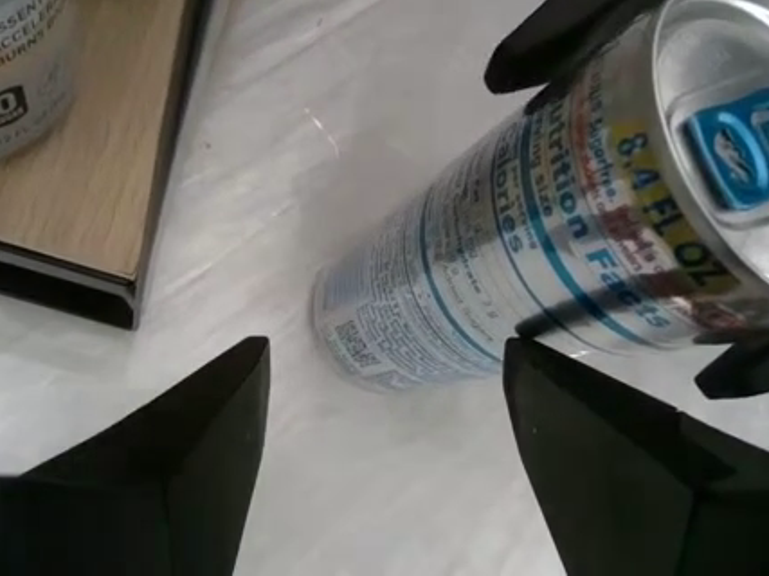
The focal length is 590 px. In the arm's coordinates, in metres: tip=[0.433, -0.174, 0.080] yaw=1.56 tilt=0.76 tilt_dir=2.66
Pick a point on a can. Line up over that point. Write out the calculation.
Can: at (665, 216)
Where the gripper would land: (263, 393)
Offset right in the image ≈ 0.019 m
Offset up in the image ≈ 0.014 m
Image right, in the arm's axes = (cos(yaw), sin(yaw)) = (cos(1.56), sin(1.56)) = (0.011, 1.000)
Image up, in the arm's axes = (-sin(yaw), cos(yaw)) = (-1.000, 0.011)
Move = offset right × image right + offset up × image up = 0.019 × (0.011, 1.000) + 0.014 × (-1.000, 0.011) = (-0.014, 0.019) m
New position = tip + move = (0.433, -0.174) + (-0.014, 0.019) = (0.419, -0.155) m
Distance to move = √((-0.014)² + 0.019²) = 0.024 m
Lined up before the move (within 0.02 m)? 0.024 ≥ 0.02, so no
